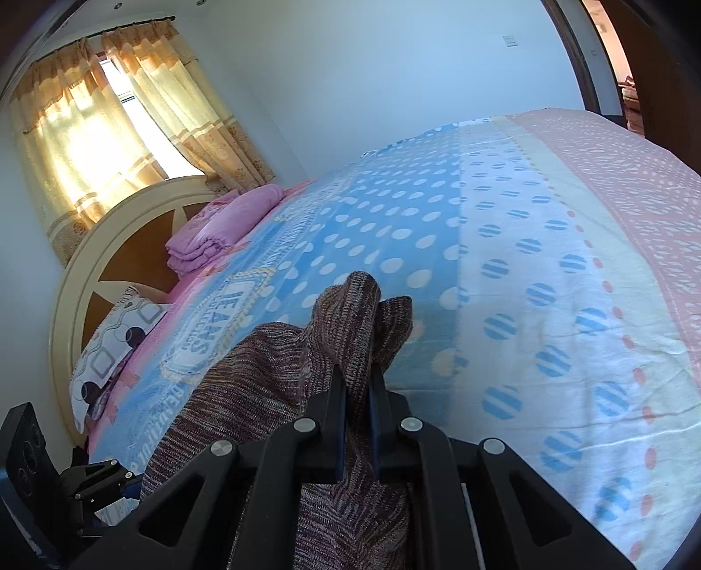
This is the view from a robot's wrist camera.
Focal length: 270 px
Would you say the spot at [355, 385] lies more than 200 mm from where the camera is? No.
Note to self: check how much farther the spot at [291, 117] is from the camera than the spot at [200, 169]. 646 mm.
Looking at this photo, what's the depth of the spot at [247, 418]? 166 mm.
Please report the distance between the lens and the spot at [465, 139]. 671 mm.
